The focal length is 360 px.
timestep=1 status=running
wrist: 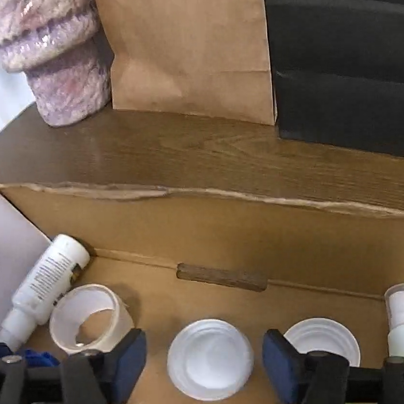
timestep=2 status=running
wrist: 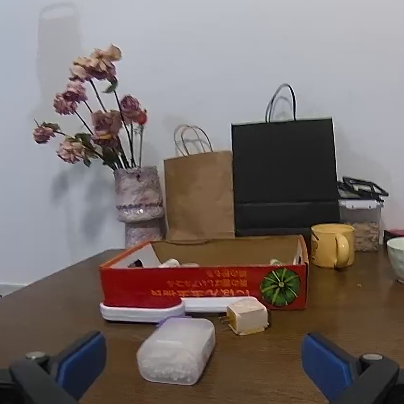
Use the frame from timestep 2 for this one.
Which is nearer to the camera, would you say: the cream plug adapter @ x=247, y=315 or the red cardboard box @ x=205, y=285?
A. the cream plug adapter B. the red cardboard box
A
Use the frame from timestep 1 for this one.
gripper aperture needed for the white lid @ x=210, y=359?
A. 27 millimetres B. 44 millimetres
B
